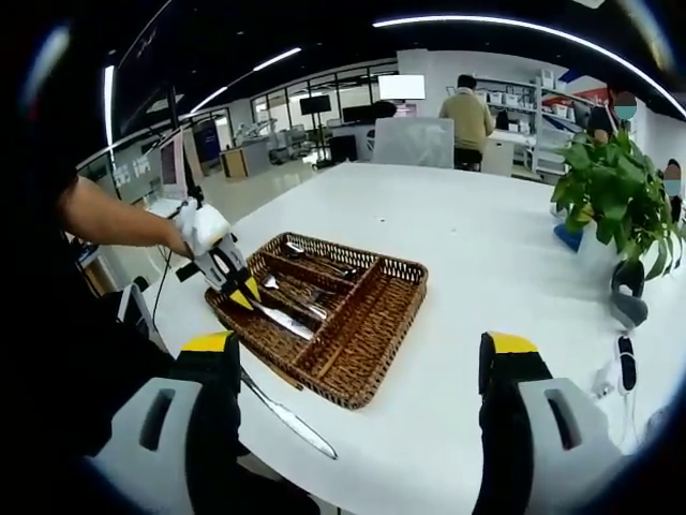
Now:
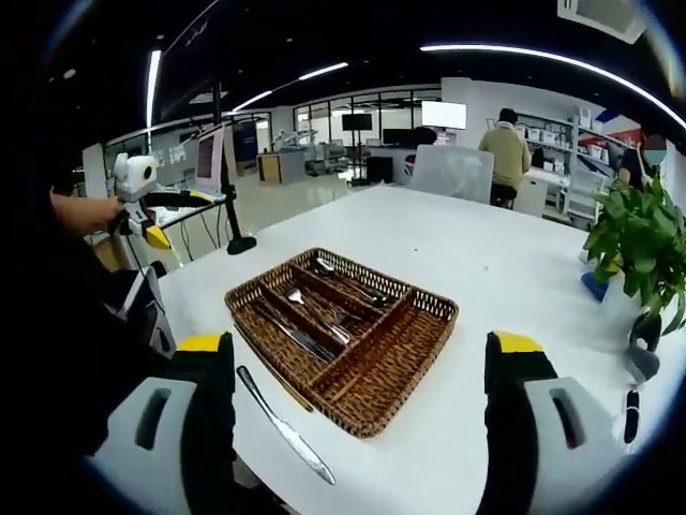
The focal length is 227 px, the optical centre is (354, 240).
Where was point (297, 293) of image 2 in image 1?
[272, 279]
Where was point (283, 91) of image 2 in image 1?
[238, 85]
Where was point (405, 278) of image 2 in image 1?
[373, 248]
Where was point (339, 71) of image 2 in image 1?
[292, 57]
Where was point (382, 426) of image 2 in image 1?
[369, 394]
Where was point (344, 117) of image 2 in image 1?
[302, 102]
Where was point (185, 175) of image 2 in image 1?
[152, 186]
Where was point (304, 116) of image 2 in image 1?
[262, 106]
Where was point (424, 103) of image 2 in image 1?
[381, 78]
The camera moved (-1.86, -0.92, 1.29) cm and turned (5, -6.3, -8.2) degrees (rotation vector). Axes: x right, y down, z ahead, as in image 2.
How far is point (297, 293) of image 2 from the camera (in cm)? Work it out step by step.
Match in image 1: (272, 279)
Lens distortion: small
With the camera's turn undone = (272, 279) rotated by (-5, 6.3, 8.2) degrees = (292, 288)
Parallax in x = 292 − 297 = -5 px, too small to triangulate
Depth ≈ 43.6 cm
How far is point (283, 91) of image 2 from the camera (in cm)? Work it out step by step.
Match in image 1: (238, 85)
Lens distortion: too large to triangulate
Depth ≈ 511.2 cm
